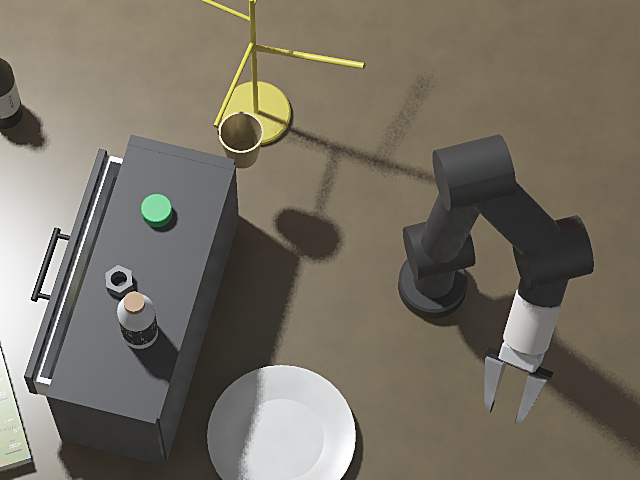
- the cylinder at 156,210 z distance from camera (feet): 10.3
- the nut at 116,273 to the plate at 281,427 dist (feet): 1.2
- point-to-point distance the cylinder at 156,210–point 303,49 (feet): 1.7
